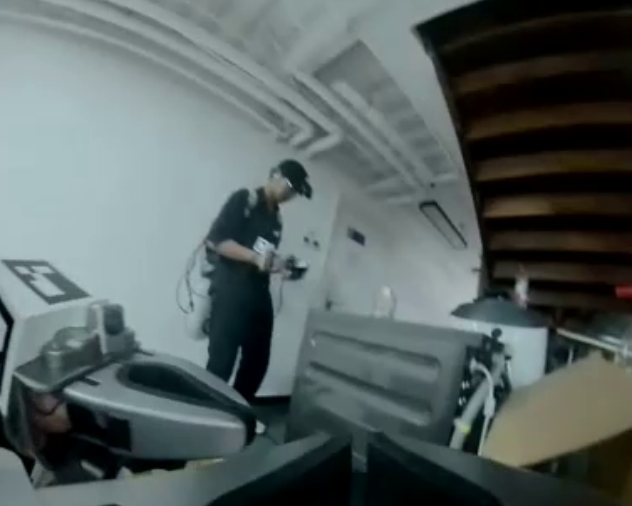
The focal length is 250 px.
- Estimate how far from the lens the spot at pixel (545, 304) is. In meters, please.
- 1.49 m
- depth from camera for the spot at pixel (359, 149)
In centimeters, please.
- 236 cm
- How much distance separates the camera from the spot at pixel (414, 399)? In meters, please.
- 0.43 m
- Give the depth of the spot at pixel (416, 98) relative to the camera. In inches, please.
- 60 in
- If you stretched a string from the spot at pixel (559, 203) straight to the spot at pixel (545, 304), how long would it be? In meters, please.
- 0.84 m
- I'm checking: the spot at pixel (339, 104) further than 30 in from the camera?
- Yep
